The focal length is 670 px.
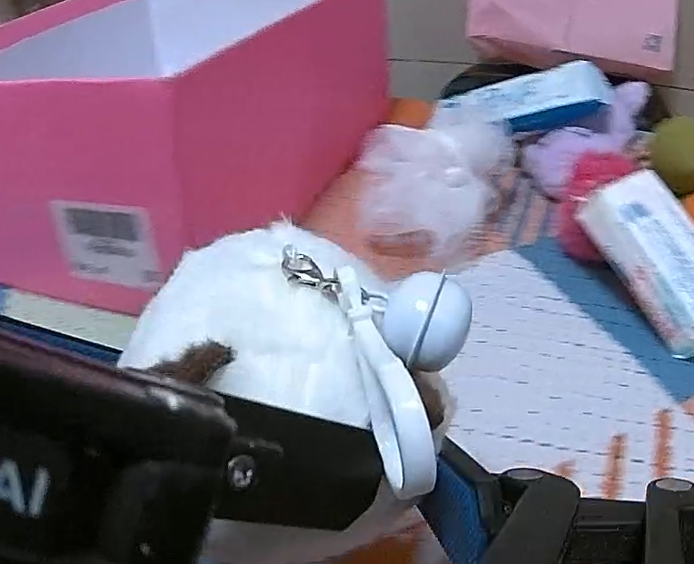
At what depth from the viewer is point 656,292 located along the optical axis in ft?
0.842

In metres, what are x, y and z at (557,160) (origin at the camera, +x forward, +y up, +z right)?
(0.365, 0.068, 0.119)

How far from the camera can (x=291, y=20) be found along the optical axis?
0.307 m

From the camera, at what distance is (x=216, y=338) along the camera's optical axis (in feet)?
0.405

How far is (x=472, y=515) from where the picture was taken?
4.25 inches

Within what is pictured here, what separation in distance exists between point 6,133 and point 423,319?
0.216m

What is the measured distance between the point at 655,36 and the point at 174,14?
694 mm

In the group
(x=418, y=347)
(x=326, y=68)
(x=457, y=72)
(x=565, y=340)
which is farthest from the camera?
(x=457, y=72)

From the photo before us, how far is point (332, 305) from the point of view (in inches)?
4.98

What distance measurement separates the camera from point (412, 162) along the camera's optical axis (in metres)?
0.316

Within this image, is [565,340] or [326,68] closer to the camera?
[565,340]

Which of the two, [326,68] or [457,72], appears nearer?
[326,68]

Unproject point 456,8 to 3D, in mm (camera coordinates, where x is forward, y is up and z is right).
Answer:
(1087, 466, 196)

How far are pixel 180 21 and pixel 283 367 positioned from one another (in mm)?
467

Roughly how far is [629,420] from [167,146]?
0.194m

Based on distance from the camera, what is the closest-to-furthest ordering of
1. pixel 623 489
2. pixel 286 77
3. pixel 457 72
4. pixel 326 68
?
pixel 623 489, pixel 286 77, pixel 326 68, pixel 457 72

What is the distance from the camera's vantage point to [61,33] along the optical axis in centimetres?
42.4

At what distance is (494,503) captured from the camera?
4.21 inches

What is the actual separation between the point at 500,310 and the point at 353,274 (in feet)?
0.558

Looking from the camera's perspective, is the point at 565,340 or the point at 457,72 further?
the point at 457,72

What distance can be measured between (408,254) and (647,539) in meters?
0.253

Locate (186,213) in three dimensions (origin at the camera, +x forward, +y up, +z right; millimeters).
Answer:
(251, 26, -60)

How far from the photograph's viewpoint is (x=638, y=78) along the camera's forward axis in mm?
923
